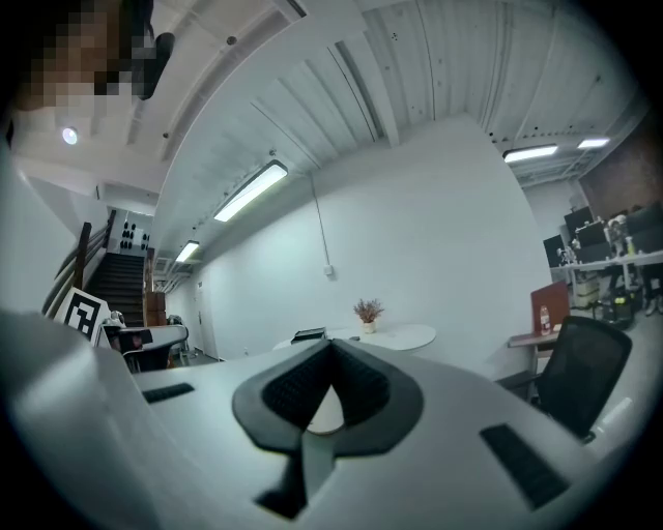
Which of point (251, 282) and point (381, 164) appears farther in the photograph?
point (251, 282)

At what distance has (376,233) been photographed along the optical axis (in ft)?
4.412

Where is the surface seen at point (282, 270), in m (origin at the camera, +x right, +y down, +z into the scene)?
(-0.577, 0.103, 1.846)

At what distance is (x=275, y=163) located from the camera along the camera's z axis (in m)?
1.170

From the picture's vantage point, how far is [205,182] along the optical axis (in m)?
1.484

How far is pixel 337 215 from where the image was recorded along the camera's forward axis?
1.556 meters

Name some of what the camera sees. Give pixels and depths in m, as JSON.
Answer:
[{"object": "desk", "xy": [399, 336], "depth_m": 0.860}]

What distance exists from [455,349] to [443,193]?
127.1 cm

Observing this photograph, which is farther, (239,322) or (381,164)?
(239,322)

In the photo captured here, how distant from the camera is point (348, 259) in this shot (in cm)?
145.0

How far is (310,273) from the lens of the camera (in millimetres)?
1641

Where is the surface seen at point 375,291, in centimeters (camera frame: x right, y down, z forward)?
(39.1, 25.1, 129.8)

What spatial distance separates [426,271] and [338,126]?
5.132 feet

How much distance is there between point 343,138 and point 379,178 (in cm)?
60.2

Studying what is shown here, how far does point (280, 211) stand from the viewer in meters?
1.989

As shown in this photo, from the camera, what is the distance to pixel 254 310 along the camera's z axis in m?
2.052

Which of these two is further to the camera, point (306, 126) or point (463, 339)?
point (306, 126)

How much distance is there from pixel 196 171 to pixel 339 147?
1.635m
